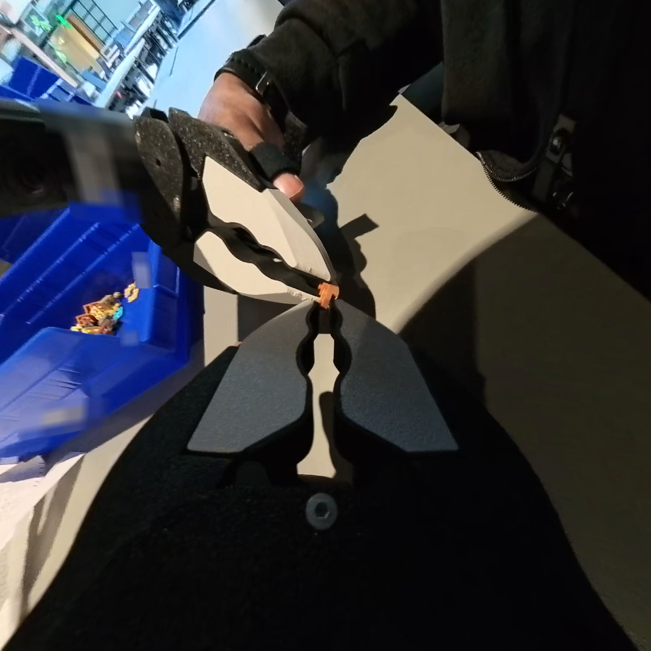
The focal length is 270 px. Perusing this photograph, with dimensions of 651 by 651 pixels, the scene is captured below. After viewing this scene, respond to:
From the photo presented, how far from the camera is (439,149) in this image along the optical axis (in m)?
0.21

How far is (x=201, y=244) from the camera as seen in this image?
171mm

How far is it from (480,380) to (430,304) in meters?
0.05

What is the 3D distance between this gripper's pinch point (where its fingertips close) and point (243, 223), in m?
0.06

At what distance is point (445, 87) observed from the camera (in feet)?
0.63

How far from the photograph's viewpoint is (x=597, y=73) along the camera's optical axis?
0.284ft

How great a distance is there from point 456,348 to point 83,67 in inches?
255.00

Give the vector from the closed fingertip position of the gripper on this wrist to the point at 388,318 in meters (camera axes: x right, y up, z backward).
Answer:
(0.040, -0.007, -0.029)

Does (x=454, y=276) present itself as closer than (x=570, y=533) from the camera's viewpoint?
No

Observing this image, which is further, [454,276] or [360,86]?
[360,86]

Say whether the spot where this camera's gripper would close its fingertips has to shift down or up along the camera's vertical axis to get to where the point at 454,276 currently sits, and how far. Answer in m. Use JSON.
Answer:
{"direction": "up", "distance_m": 0.018}

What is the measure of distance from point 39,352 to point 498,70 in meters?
0.31

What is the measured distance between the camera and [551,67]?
10.4cm

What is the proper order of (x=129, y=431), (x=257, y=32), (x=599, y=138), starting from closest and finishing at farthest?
(x=599, y=138) < (x=129, y=431) < (x=257, y=32)

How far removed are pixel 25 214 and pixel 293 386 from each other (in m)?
0.67

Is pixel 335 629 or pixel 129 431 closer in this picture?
pixel 335 629

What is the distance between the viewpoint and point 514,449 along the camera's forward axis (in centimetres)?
6.4

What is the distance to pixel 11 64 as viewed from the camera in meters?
3.90

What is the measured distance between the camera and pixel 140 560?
0.141 feet

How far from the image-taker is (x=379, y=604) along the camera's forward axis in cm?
3.9

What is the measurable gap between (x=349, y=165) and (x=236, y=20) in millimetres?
1267

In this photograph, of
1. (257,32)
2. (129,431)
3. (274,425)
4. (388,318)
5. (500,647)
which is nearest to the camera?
(500,647)

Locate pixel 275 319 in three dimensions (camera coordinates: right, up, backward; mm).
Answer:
(-20, 2, -109)

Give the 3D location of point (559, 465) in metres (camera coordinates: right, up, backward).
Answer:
(0.092, -0.055, -0.108)

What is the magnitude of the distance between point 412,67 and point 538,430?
0.30m

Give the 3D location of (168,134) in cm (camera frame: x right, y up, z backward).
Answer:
(-8.5, 10.3, -14.8)

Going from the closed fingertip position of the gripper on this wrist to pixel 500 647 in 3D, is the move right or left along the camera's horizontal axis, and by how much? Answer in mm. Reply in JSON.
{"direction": "right", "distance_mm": 24}
